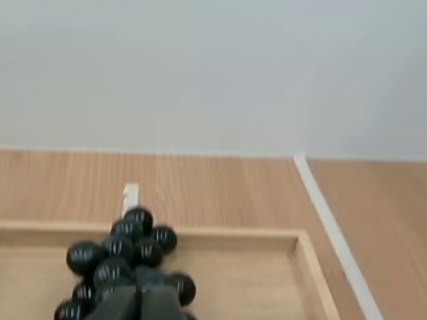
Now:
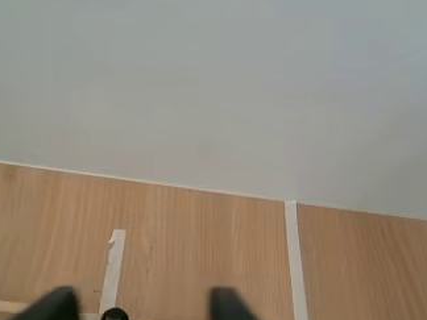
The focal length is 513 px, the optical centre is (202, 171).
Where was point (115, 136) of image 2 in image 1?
[119, 97]
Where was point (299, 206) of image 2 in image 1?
[309, 159]
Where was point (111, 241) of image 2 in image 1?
[124, 193]
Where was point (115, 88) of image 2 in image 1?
[116, 37]
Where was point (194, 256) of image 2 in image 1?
[212, 197]
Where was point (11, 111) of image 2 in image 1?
[18, 79]
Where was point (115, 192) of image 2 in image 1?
[123, 161]
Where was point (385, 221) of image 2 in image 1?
[397, 165]
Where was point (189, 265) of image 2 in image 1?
[208, 204]
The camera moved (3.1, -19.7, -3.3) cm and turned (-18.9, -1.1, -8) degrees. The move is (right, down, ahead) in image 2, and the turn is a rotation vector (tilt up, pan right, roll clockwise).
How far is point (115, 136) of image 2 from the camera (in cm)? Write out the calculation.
Match in image 1: (119, 97)
Lens distortion: small
Without the rotation = (119, 97) rotated by (18.9, 1.1, 8) degrees = (145, -103)
Shift in y = -103 - 136 = -239 px
Pixels from centre = -103 - 171 = -274 px
Depth = (focal length × move down - pixels from centre × move ahead) / shift = (513 × (-19.7) - (-274) × (-3.3)) / (-239) = (-10106.1 - 904.2) / (-239) = -11010.3 / (-239) = 46.1 cm
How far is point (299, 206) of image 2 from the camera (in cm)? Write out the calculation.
Match in image 1: (309, 159)
Lens distortion: small
Without the rotation = (309, 159) rotated by (18.9, 1.1, 8) degrees = (339, -1)
Shift in y = -1 - 206 = -207 px
Pixels from centre = -1 - 171 = -172 px
Depth = (focal length × move down - pixels from centre × move ahead) / shift = (513 × (-19.7) - (-172) × (-3.3)) / (-207) = (-10106.1 - 567.6) / (-207) = -10673.7 / (-207) = 51.6 cm
